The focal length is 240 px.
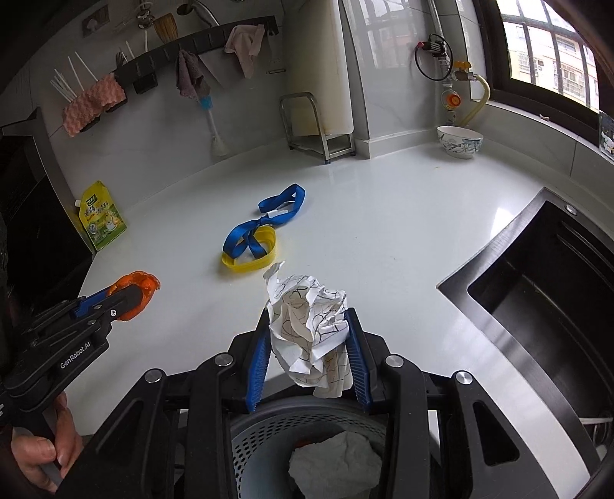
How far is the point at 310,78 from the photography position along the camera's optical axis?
1.285 ft

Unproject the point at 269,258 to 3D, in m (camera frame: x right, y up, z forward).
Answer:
(-0.046, 0.004, 0.278)

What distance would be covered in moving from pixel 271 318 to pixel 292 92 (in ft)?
1.95

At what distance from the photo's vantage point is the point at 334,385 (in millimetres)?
114

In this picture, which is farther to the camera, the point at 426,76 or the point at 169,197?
the point at 169,197

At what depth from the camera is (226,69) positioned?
423mm

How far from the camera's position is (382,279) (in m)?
0.23

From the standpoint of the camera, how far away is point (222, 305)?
0.25 m

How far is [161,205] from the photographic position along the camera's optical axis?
0.56 metres

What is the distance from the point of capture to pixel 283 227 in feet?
1.10

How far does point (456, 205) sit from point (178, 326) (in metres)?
0.41

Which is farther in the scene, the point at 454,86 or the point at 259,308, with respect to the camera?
the point at 454,86

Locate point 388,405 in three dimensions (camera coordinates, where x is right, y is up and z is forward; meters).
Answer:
(0.025, -0.045, 0.061)

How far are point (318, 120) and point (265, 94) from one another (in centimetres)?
23.7

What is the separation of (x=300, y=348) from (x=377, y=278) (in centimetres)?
15.5

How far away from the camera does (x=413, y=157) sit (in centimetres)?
45.1

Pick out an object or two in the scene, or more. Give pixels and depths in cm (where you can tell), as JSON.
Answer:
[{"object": "black sink", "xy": [545, 292]}, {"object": "orange peel", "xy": [146, 281], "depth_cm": 16.6}, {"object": "grey perforated bin", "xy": [262, 457]}, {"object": "patterned bowl", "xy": [459, 141], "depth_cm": 38.1}]

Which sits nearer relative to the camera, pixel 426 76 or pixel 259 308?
pixel 259 308
